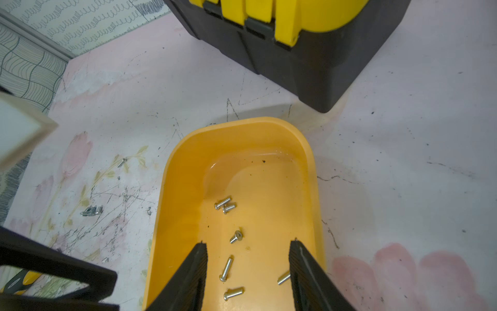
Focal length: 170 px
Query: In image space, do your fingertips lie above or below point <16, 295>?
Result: above
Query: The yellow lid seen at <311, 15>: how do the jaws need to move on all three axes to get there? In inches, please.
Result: right by 1.3 inches, up by 4.2 inches, forward by 1.9 inches
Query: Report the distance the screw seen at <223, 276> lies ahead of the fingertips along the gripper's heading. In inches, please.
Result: 2.2 inches
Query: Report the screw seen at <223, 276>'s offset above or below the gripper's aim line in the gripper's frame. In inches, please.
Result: down by 4.8 inches
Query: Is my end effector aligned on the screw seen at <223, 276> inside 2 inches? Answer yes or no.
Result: no
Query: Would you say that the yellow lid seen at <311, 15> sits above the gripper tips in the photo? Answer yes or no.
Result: yes
